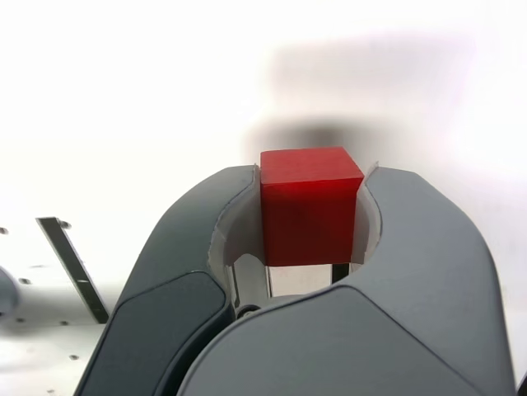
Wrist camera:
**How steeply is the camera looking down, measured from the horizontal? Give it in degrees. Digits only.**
59

